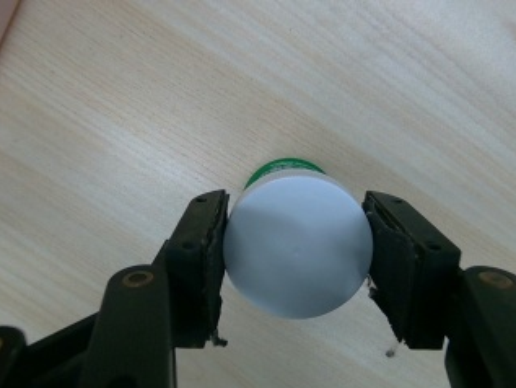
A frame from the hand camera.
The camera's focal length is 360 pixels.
The real width of the white cap @ (x=297, y=233) is roughly 34 mm.
From the lens, the white cap @ (x=297, y=233) is about 77 mm away.
